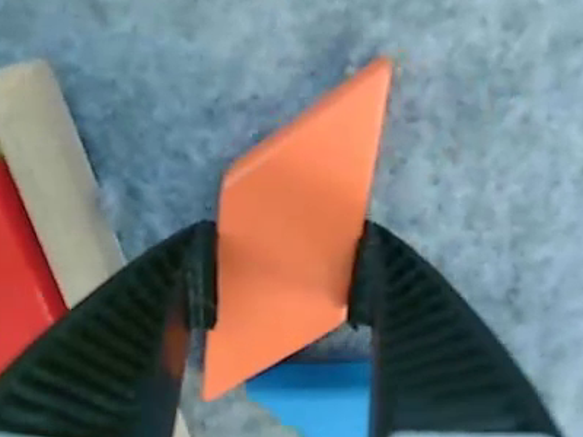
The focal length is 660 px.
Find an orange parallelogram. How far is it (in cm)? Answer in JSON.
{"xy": [300, 211], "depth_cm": 11.2}
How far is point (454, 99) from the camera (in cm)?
11.2
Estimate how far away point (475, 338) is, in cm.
8.9
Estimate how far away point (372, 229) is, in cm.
11.4
